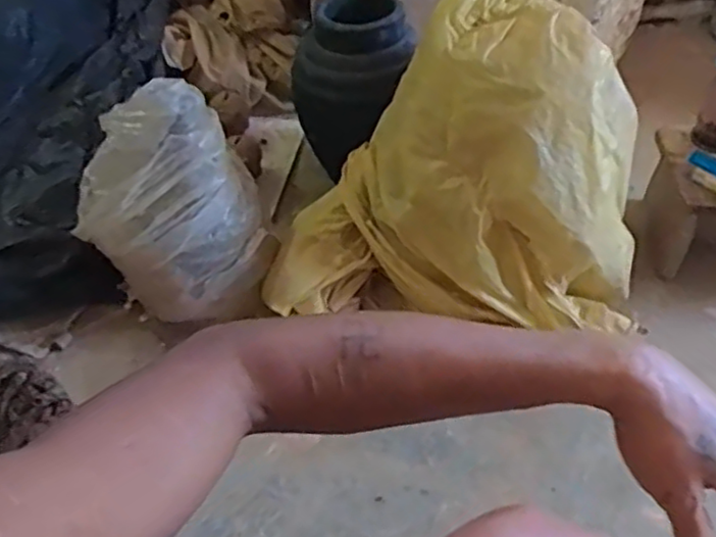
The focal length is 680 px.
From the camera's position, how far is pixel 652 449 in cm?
37.7

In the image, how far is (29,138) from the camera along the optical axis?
3.587ft

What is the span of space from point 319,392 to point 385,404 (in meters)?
0.042

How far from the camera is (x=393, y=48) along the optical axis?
1.018m

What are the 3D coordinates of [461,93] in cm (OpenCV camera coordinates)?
(12.1, -20.5, 79.5)

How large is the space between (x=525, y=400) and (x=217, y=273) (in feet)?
1.961

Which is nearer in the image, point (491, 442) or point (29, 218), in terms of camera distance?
point (491, 442)

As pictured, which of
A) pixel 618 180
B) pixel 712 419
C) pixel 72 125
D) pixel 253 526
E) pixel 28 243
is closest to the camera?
pixel 712 419

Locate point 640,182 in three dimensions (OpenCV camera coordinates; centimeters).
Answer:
(48.5, -14.8, 116.7)

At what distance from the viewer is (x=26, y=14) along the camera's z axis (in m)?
1.164

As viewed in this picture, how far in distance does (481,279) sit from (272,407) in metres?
0.559

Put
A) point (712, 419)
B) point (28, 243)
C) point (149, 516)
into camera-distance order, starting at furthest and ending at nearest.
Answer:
point (28, 243)
point (712, 419)
point (149, 516)

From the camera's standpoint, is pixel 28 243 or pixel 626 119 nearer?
pixel 626 119

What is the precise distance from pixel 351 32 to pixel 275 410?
74.0 cm

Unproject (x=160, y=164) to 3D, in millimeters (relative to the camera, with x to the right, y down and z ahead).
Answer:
(-234, -123, 805)

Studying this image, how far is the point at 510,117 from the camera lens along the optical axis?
806 mm

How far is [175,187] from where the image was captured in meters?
0.834

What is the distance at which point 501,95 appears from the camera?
796 mm

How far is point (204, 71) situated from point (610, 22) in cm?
76.9

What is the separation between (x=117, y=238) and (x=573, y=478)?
2.087ft

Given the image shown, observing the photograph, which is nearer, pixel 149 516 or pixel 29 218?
pixel 149 516

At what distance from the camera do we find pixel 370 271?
952 mm

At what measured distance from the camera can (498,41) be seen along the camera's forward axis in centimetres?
81.8
